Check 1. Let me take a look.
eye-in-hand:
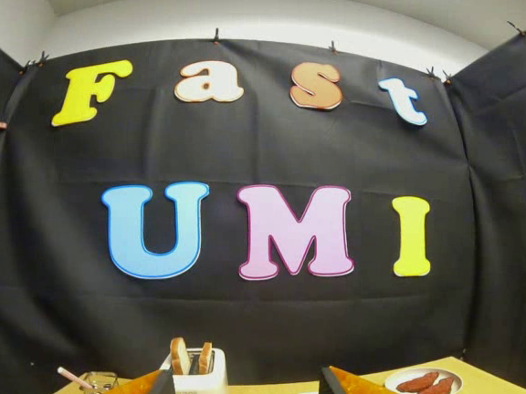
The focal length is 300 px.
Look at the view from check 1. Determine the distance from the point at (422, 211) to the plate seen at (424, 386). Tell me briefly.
Estimated: 70.5 cm.
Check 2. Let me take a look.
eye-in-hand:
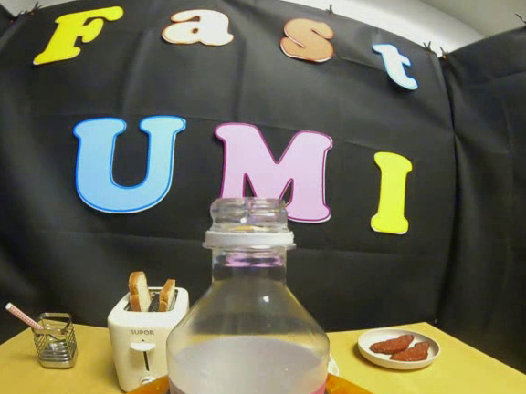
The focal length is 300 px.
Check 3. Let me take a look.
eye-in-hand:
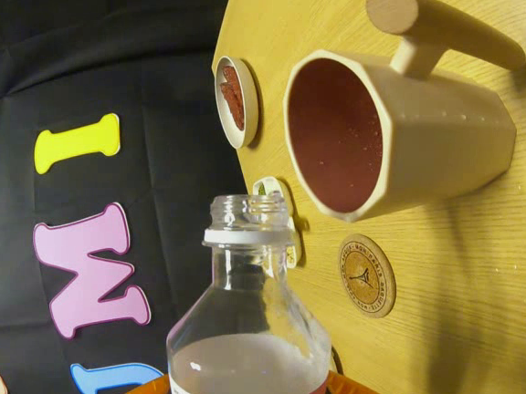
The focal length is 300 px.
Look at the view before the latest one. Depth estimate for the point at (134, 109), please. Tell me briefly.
Maybe 77.1 cm.
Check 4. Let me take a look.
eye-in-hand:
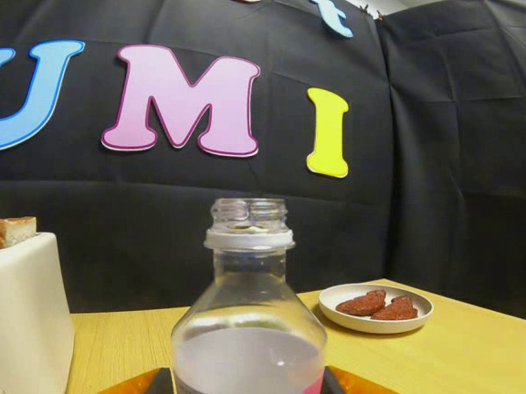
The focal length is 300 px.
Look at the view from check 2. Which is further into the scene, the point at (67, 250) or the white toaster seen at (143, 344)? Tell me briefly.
The point at (67, 250) is deeper.
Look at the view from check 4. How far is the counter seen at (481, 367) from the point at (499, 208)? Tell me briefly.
80.2 cm
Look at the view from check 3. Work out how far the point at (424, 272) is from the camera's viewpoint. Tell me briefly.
Maybe 23.1 cm.
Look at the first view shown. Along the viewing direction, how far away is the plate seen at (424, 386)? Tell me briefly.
50.7 cm from the camera.
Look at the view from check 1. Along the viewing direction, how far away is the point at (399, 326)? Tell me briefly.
Its depth is about 84.6 cm.
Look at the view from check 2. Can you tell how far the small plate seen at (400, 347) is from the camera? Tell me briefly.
I'd say 55.5 cm.
